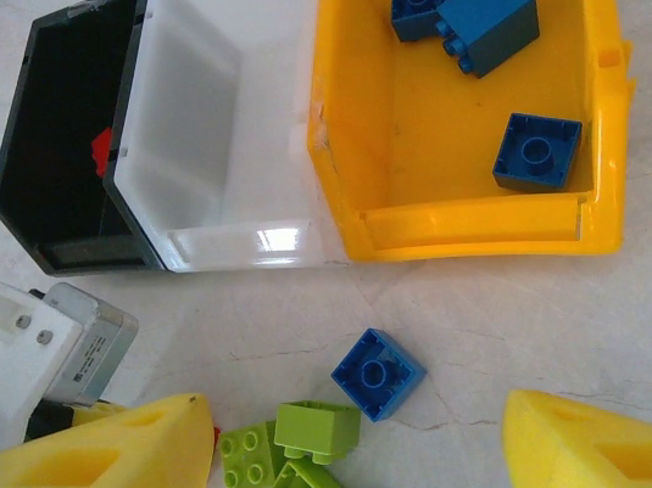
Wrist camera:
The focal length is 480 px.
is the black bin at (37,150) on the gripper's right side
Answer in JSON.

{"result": false}

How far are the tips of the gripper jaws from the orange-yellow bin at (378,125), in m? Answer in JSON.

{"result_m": 0.189}

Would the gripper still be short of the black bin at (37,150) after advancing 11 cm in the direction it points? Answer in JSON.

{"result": true}

